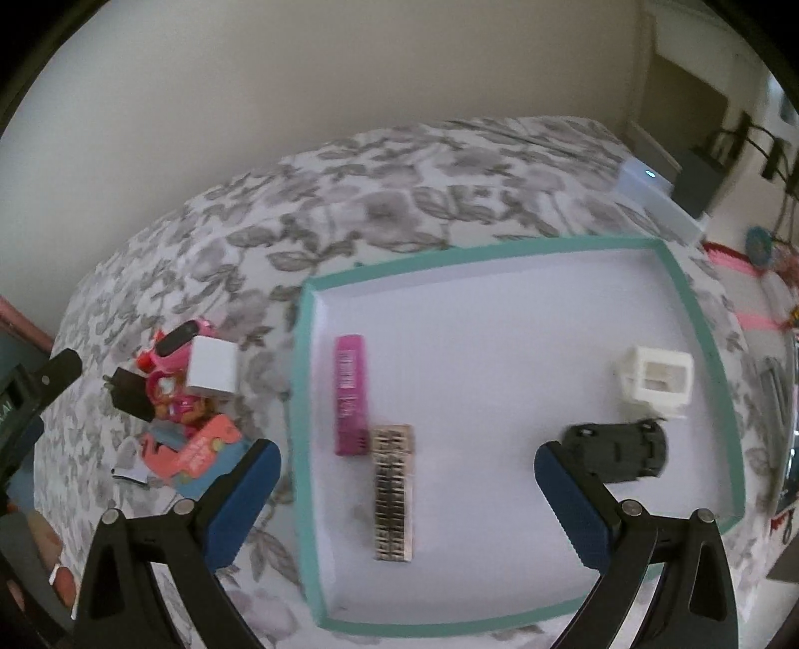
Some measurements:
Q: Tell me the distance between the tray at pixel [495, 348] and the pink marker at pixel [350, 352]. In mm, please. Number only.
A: 97
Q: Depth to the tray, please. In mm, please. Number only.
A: 200
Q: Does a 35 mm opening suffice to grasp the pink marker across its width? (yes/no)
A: Yes
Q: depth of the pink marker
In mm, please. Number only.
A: 204
